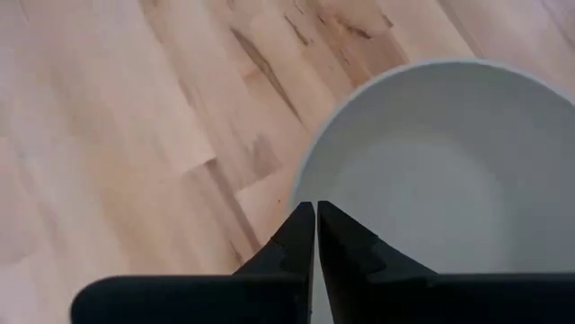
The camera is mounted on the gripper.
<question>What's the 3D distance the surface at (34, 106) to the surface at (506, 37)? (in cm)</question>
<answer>roughly 38.4 cm</answer>
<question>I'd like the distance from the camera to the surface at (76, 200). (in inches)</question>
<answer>roughly 8.3 in</answer>
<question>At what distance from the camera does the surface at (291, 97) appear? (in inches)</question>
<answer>roughly 9.0 in</answer>
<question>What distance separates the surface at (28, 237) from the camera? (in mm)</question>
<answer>roughly 207 mm</answer>
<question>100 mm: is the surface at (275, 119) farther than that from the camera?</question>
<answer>yes</answer>
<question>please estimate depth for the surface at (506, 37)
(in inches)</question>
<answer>roughly 9.4 in</answer>
